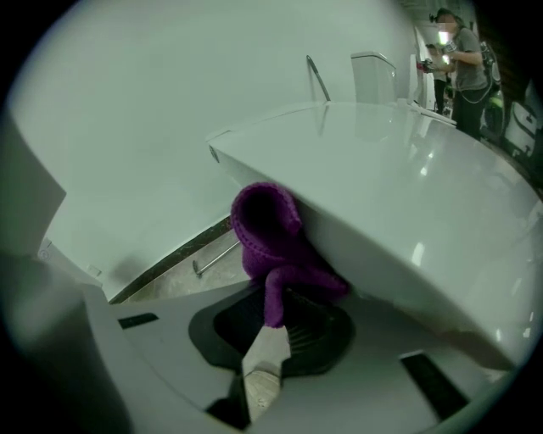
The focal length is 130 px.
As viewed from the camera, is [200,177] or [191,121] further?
[200,177]

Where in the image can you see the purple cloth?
[265,228]

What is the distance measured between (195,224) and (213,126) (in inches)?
20.28

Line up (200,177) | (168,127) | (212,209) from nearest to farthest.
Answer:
(168,127) → (200,177) → (212,209)

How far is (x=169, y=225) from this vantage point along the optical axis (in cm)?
58.8

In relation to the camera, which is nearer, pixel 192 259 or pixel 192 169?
pixel 192 169

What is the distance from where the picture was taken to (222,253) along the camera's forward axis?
0.685m

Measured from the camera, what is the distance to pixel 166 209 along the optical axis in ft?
1.799

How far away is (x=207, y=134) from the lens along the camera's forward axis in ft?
1.571

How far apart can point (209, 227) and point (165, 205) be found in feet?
0.897

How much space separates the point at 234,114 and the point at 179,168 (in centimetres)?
35.5

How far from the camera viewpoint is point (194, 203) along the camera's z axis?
0.611 m

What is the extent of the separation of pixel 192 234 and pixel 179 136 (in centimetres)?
52.7

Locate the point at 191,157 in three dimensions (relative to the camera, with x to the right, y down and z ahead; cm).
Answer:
(-36.7, -27.2, 49.7)

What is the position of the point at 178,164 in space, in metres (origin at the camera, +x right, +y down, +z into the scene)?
(-0.424, -0.237, 0.485)

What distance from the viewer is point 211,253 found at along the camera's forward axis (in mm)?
711

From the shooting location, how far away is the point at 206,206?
0.652 metres

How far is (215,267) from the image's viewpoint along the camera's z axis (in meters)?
0.634
